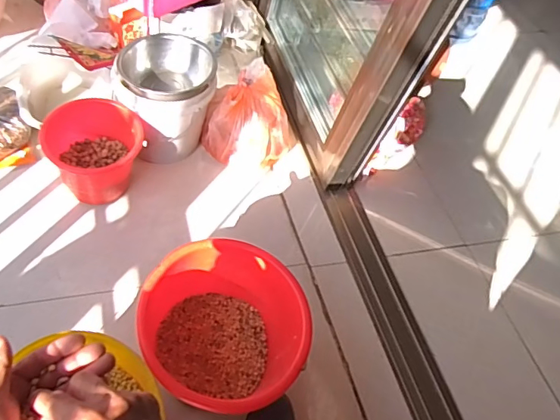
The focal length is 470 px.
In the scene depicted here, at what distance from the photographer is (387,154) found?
1.262 m

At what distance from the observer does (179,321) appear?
0.920 m

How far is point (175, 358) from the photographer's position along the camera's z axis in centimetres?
88.2

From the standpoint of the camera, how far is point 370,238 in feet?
3.942

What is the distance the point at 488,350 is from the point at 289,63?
2.838ft

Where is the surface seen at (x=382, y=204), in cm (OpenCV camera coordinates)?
(25.2, -1.6, 129.5)

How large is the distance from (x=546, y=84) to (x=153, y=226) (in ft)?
4.445

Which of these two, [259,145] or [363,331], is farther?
[259,145]

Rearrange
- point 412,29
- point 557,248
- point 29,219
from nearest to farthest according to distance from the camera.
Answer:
point 412,29 → point 29,219 → point 557,248

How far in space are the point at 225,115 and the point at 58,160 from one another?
0.408 meters

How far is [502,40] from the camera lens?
1.766 metres

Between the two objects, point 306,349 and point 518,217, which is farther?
point 518,217

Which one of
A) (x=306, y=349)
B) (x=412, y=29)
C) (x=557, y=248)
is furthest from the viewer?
(x=557, y=248)

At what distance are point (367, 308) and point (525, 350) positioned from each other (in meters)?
0.347

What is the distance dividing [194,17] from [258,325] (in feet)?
2.767

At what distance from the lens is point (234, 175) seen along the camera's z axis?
1.215m

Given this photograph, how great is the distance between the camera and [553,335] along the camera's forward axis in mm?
1184

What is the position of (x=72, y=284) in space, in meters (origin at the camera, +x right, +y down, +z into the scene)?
(-0.459, 0.166, 0.977)

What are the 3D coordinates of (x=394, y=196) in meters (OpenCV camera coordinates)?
(0.287, -0.038, 1.320)

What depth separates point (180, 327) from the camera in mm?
917

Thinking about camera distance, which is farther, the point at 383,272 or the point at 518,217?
the point at 518,217

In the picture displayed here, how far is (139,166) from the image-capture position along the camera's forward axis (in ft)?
3.619

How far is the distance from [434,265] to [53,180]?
3.078 ft
